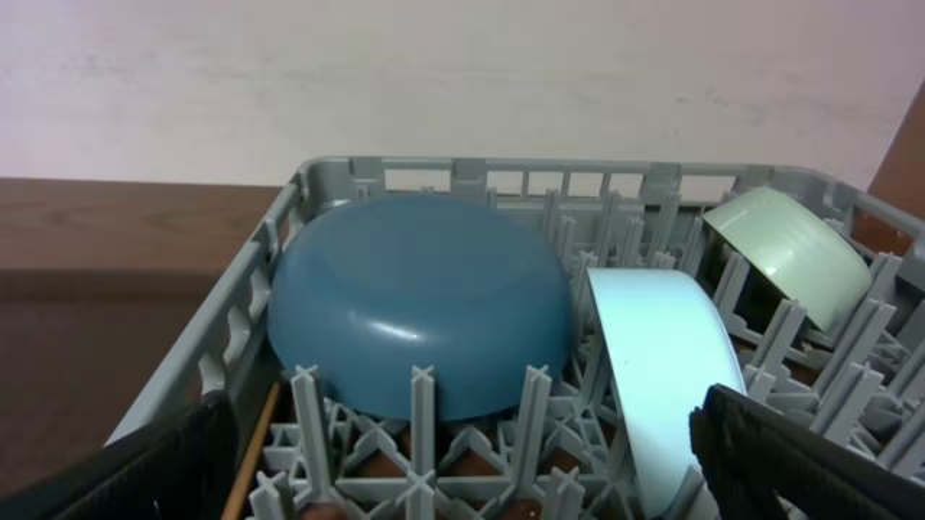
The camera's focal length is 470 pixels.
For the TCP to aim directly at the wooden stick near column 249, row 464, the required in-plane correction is eleven centimetres left and thirteen centimetres down.
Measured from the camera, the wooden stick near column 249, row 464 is twenty-four centimetres away.
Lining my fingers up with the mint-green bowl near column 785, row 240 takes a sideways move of twenty-one centimetres right.
